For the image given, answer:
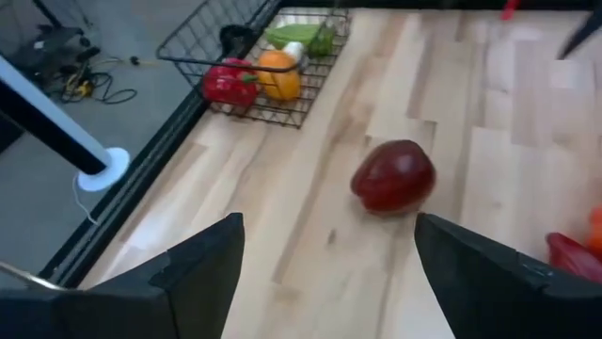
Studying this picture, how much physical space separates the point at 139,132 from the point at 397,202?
76.30 inches

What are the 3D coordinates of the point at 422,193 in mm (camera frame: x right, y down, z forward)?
(120, 21, 306)

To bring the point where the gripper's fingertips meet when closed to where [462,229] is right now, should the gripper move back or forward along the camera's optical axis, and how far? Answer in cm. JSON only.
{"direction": "back", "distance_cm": 2.0}

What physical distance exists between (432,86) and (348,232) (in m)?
0.261

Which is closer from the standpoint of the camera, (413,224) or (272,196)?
(413,224)

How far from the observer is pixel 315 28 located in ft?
1.715

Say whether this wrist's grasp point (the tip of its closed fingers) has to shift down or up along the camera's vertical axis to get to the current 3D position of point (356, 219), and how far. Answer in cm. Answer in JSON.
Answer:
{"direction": "down", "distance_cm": 3.6}

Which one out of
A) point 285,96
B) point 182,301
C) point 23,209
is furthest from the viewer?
point 23,209

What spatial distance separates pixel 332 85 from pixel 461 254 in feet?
1.450

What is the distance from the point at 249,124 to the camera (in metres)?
0.475

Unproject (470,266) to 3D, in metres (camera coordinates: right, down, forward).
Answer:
(0.042, 0.024, 0.076)

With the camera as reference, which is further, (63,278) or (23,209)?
(23,209)

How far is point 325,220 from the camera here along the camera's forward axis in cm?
35.8

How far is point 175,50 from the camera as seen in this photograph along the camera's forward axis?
7.360 feet

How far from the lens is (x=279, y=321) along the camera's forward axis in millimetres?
304

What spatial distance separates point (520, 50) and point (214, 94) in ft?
1.535

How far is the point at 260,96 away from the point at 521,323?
48.4cm

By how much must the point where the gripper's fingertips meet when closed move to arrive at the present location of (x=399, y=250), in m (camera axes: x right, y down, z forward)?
(0.091, 0.063, 0.213)

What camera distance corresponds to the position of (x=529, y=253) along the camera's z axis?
0.296 m

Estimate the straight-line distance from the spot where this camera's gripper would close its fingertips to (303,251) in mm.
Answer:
243

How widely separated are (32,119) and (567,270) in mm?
1854

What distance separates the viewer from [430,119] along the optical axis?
1.358ft

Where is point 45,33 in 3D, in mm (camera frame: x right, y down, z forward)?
(-2350, -1263, 2746)

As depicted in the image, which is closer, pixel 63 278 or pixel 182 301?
pixel 182 301

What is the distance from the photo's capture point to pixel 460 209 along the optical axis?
13.16 inches

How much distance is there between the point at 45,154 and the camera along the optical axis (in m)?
1.948

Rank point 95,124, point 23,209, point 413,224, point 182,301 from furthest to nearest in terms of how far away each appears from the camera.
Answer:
point 95,124, point 23,209, point 413,224, point 182,301
